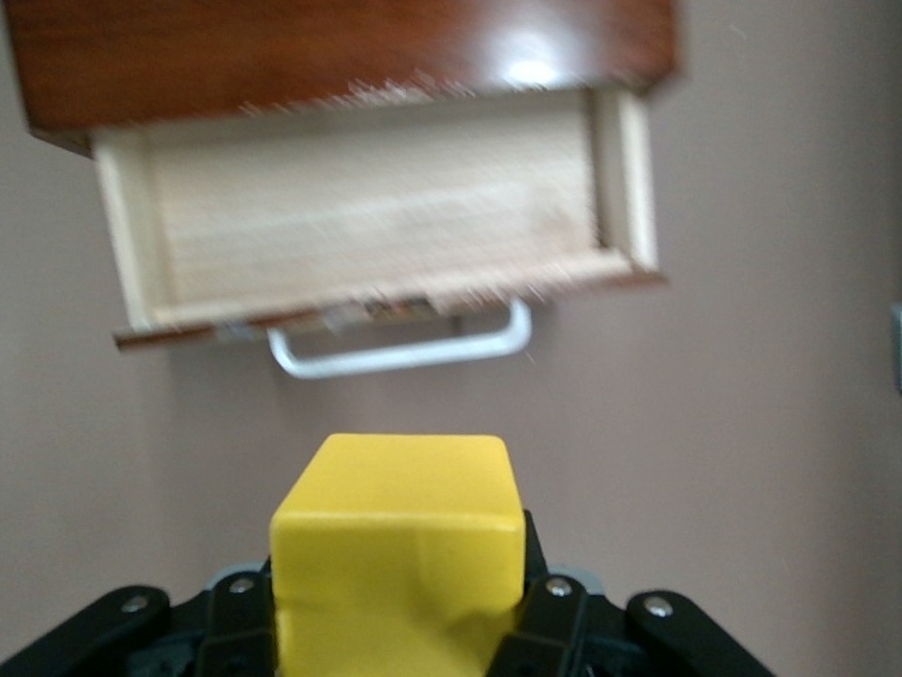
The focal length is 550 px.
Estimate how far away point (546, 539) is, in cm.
54.2
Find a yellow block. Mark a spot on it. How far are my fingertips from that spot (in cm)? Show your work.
Where the fingertips would meet: at (418, 539), depth ≈ 16.4 cm
Yellow block: at (399, 532), depth ≈ 10.9 cm
Forward = object depth − fingertip depth = 10.9 − 16.4 = -5.5 cm
Right of the fingertips ≈ 0.0 cm
Down from the fingertips ≈ -2.2 cm
Distance = √(forward² + right² + down²) = √((-5.5)² + 0.0² + (-2.2)²) = 5.9 cm
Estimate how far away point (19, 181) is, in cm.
48.0
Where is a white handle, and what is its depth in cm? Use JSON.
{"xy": [502, 342], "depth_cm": 35.4}
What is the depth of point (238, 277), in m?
0.377
